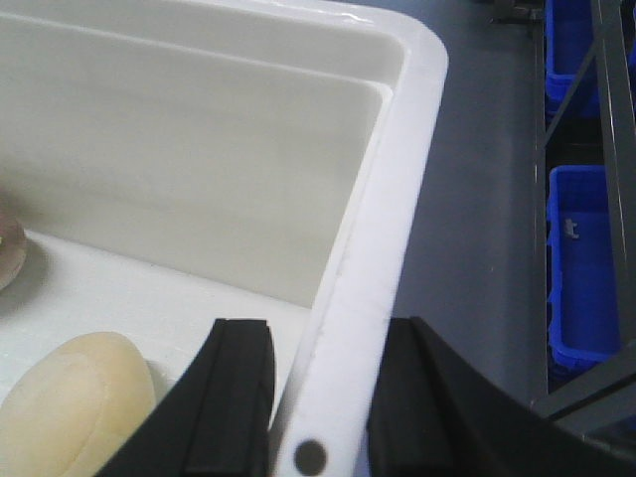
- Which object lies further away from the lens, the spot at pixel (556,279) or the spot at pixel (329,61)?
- The spot at pixel (556,279)
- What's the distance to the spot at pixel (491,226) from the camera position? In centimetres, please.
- 124.4 centimeters
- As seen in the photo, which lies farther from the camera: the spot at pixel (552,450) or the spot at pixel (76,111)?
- The spot at pixel (76,111)
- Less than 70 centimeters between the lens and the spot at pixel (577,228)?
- No
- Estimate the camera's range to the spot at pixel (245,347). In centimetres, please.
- 9.4 centimeters
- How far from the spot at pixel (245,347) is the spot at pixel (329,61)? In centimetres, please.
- 11.2 centimeters
